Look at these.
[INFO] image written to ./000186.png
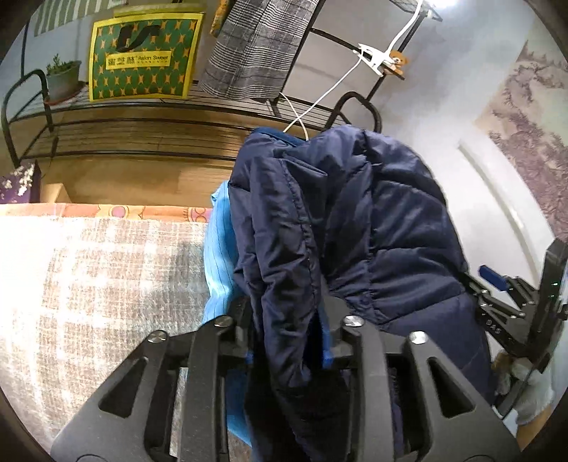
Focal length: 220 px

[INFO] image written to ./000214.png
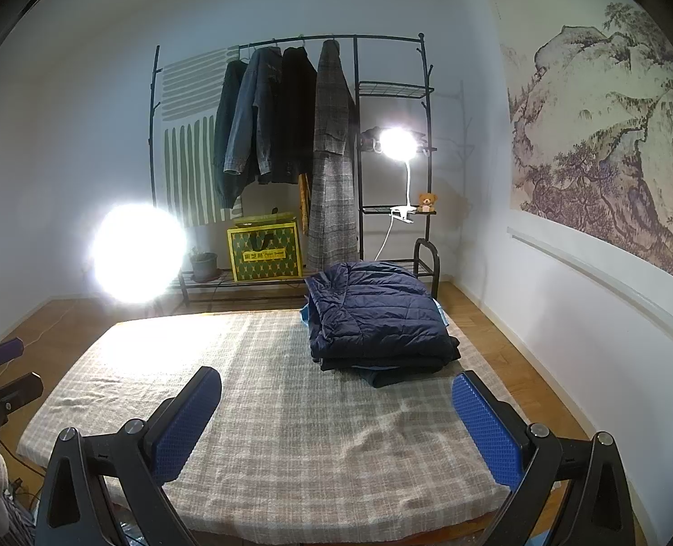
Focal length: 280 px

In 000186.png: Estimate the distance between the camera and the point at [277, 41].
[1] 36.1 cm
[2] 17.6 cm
[1]

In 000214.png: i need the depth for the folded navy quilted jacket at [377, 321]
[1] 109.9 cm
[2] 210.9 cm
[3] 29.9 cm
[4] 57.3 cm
[4]

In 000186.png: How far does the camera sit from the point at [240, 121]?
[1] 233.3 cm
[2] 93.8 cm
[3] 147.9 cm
[2]

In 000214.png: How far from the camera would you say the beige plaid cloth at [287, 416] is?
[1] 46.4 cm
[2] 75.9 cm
[1]

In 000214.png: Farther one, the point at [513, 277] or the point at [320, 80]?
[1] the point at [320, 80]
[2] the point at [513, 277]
[2]

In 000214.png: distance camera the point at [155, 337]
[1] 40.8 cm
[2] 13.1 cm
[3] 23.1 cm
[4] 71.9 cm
[4]

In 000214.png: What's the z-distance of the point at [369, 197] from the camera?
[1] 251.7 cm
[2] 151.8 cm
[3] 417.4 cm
[2]

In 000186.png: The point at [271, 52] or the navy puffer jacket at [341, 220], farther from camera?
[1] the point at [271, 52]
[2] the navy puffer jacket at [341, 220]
[1]

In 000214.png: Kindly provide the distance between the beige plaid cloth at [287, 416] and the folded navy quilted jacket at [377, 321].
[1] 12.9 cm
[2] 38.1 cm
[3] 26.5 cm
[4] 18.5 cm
[3]

